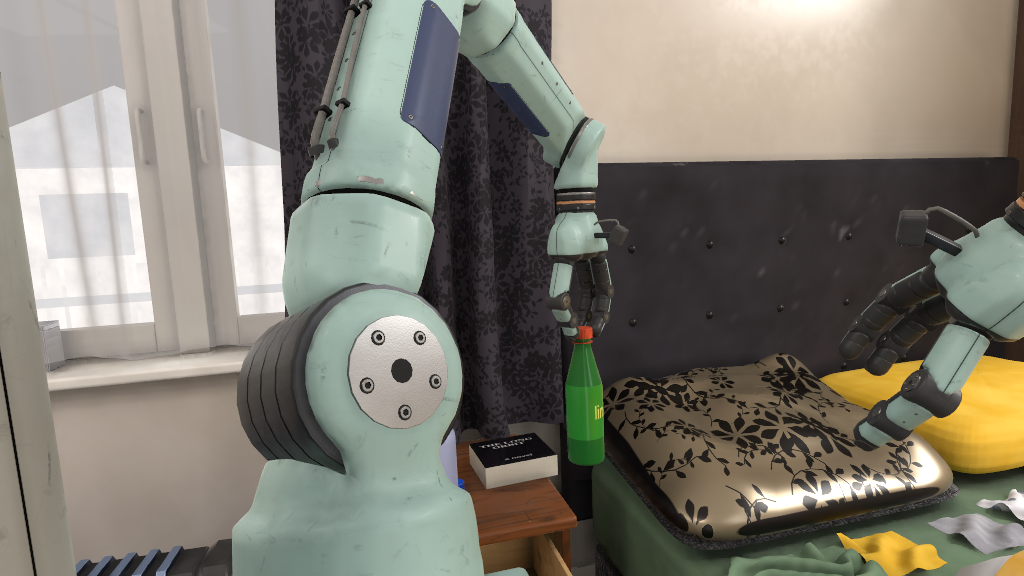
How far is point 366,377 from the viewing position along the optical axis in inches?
12.26

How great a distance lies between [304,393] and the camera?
0.988ft

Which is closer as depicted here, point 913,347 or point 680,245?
point 680,245

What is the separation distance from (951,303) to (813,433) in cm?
72.9

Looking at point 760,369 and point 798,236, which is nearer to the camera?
point 760,369

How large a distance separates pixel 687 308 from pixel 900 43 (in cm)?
102.8

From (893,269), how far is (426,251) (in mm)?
1605

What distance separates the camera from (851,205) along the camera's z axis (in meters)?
1.47

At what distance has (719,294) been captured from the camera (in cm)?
139.8

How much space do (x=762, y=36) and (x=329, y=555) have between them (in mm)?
1614

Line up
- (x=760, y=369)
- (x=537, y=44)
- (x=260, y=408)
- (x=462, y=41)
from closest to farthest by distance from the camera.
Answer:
(x=260, y=408)
(x=462, y=41)
(x=537, y=44)
(x=760, y=369)

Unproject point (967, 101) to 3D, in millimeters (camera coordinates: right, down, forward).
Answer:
(1376, -563, 1664)

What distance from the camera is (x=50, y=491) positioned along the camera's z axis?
13.6 cm

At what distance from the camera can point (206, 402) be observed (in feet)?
3.96

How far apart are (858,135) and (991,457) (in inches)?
36.17

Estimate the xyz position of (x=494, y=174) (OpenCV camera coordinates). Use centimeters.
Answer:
(-4.0, -25.9, 125.9)

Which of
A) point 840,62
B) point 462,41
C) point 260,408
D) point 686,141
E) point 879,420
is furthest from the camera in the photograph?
point 840,62

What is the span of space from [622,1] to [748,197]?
1.886ft

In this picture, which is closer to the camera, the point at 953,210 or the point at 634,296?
the point at 634,296

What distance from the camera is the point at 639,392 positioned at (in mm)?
1209

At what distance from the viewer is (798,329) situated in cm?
147.3

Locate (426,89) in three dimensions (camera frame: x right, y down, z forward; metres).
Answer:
(-0.066, -0.153, 0.426)

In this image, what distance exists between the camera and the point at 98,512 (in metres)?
1.18
